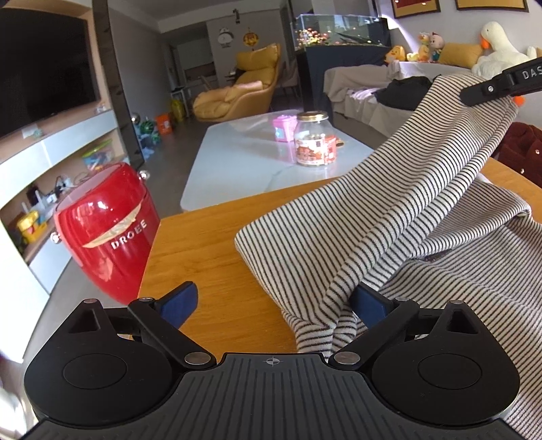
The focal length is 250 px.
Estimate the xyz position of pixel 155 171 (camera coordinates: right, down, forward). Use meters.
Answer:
(-1.176, -0.523, 2.330)

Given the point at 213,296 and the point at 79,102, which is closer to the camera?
the point at 213,296

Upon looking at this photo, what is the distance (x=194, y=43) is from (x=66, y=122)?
4.845 meters

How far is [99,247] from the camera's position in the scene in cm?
44.5

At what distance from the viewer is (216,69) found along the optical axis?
16.178 ft

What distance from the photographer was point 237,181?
69.6 centimetres

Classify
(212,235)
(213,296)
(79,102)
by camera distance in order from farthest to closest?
(79,102) → (212,235) → (213,296)

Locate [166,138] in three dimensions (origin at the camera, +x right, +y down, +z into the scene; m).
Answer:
(-1.706, -1.380, 3.703)

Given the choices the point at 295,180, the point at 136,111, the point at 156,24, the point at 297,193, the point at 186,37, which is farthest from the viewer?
the point at 186,37

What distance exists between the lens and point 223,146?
1036mm

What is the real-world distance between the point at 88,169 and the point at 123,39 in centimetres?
222.2

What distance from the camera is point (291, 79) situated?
3.984 m

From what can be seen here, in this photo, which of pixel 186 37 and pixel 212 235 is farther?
pixel 186 37

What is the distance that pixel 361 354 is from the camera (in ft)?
0.203

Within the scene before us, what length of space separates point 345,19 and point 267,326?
9.279 ft

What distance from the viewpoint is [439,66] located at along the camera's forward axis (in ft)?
4.327

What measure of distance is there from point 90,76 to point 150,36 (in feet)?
9.446

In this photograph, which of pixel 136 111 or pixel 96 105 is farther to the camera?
pixel 136 111

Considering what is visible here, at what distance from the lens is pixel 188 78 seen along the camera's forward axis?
523.1 centimetres

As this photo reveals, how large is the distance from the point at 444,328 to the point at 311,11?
4319 mm

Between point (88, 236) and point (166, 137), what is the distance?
3.796 meters

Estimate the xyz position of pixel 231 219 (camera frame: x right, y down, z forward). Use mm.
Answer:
(-49, -4, 305)

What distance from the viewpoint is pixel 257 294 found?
0.204 m
